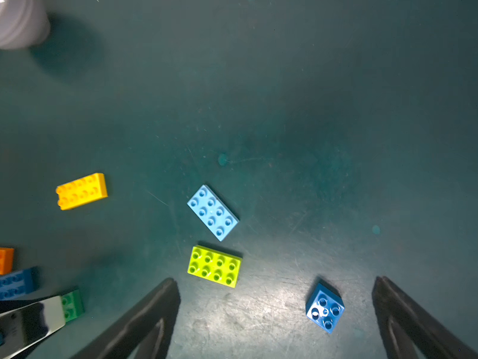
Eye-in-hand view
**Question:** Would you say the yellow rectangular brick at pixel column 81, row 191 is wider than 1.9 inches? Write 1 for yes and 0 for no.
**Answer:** 0

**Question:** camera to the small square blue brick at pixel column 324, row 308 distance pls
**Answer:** Approximately 9.2 inches.

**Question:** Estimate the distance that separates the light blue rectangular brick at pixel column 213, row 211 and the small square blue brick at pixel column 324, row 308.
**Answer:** Approximately 6.8 inches.

